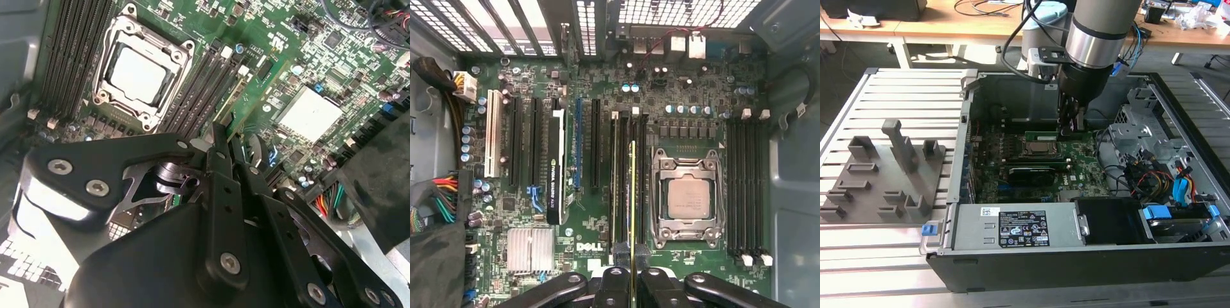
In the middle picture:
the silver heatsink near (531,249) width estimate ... 1.7 inches
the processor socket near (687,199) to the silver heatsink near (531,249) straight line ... 6.4 inches
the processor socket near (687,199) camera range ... 10.2 inches
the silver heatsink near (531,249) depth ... 9.6 inches
